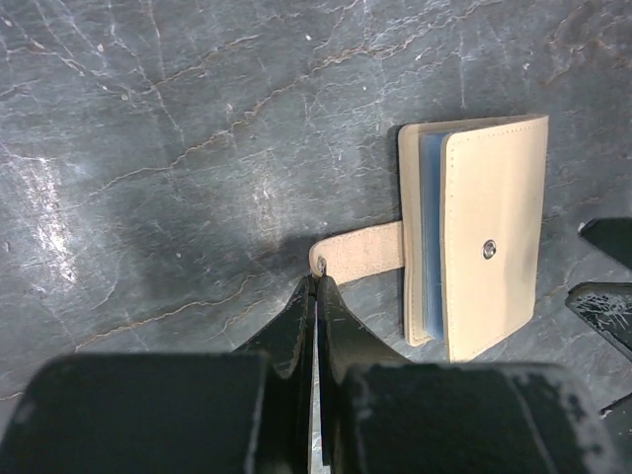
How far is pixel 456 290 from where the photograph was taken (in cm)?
16.4

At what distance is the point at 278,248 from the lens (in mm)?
153

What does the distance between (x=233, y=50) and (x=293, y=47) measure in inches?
0.88

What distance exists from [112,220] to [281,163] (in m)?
0.062

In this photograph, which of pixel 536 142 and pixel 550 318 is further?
pixel 550 318

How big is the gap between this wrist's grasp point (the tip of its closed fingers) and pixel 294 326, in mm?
53

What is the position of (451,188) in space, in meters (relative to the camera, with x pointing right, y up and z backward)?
(0.050, 0.019, -0.149)

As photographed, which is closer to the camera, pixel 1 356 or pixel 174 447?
pixel 174 447

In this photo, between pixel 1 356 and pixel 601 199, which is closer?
pixel 1 356

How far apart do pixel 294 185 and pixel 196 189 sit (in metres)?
0.037

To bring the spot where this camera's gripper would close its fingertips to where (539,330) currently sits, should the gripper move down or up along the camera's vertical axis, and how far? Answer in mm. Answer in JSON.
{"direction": "down", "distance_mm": 37}

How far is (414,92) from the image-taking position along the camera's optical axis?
0.165 m

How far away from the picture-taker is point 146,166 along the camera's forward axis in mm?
128

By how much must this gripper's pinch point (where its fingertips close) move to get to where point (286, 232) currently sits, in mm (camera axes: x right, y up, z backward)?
(-12, 22, -4)

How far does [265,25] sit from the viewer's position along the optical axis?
134mm

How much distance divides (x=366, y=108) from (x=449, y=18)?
0.184 feet

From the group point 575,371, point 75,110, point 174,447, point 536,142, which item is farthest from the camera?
point 575,371

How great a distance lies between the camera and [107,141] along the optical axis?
0.399 feet

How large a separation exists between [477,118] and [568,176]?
0.260 feet

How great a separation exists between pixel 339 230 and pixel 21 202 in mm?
109

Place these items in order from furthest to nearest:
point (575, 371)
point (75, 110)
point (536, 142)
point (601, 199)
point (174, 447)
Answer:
point (575, 371), point (601, 199), point (536, 142), point (75, 110), point (174, 447)

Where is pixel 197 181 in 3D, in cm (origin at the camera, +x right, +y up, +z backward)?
(-4.3, 2.0, -13.6)

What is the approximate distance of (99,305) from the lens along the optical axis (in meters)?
0.130

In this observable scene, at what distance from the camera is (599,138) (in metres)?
0.224

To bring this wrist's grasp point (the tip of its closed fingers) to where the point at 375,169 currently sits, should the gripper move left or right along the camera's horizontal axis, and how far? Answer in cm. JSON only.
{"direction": "right", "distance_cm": 2.5}

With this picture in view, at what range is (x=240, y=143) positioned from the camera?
5.47 inches

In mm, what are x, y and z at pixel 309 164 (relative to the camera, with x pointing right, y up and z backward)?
(-5, 29, -152)
